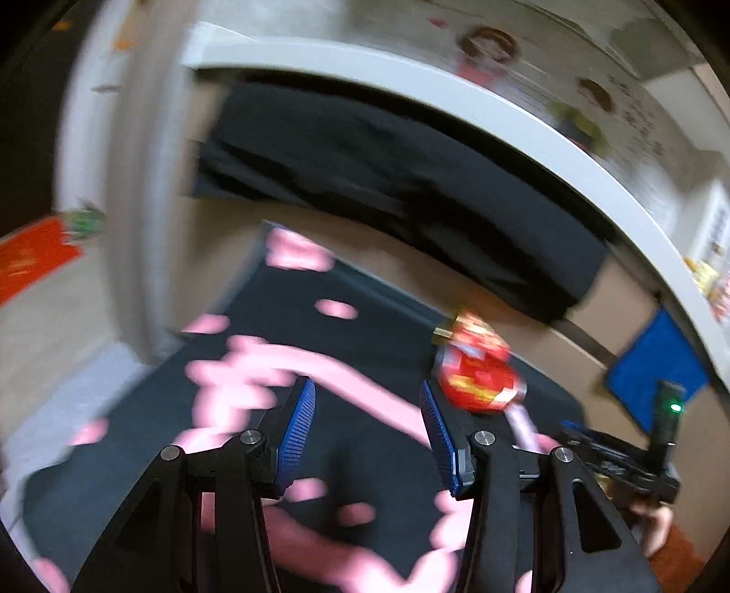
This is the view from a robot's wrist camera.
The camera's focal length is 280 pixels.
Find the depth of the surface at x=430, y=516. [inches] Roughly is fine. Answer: 7 in.
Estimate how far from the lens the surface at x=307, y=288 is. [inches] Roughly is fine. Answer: 15 in or so.
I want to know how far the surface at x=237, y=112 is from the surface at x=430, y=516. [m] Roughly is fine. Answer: Roughly 0.57 m in a straight line.
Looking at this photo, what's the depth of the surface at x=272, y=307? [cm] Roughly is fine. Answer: I'd say 33 cm.
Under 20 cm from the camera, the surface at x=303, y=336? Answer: no
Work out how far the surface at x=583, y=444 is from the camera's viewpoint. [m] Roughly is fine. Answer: About 0.18 m from the camera.
